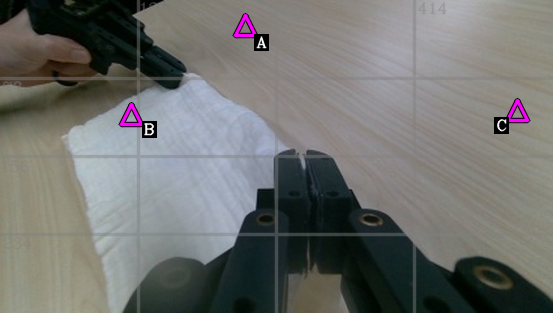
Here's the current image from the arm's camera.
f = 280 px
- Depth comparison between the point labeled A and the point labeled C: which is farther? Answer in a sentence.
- The point labeled A is deeper.
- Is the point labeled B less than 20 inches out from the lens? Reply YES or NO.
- YES
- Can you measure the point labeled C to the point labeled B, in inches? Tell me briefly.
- approx 12.7 inches
